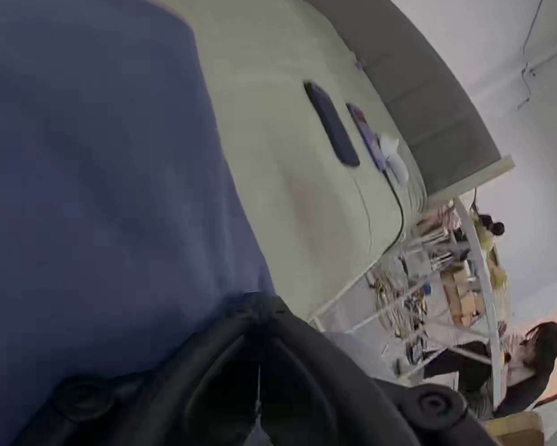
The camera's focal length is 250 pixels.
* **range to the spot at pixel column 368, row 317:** 125.2cm
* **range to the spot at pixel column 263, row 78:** 24.7cm
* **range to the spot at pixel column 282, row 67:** 30.1cm
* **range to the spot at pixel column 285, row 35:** 37.4cm
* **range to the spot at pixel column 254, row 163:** 18.8cm
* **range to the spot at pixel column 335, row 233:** 24.9cm
